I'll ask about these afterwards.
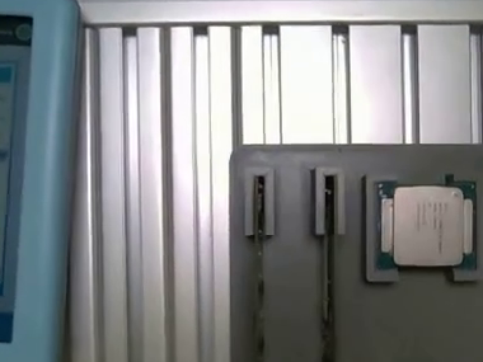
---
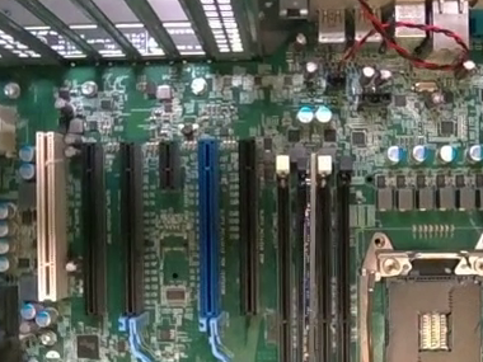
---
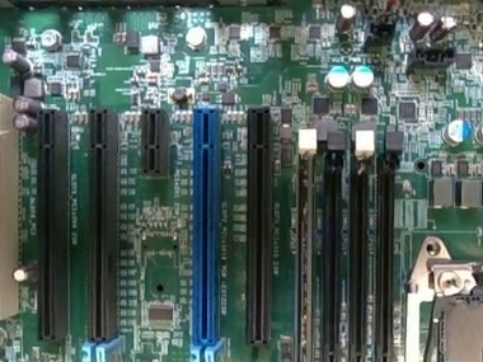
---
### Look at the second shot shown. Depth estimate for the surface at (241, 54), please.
As far as I can tell, the surface at (241, 54) is 0.260 m from the camera.

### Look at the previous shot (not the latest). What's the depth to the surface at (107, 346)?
The distance between the camera and the surface at (107, 346) comes out to 0.265 m.

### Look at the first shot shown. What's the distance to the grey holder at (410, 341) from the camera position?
Seen from the camera, the grey holder at (410, 341) lies at a depth of 0.267 m.

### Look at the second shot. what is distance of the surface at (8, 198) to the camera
The depth of the surface at (8, 198) is 0.274 m.

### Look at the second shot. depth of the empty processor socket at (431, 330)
The empty processor socket at (431, 330) is at a depth of 0.250 m.

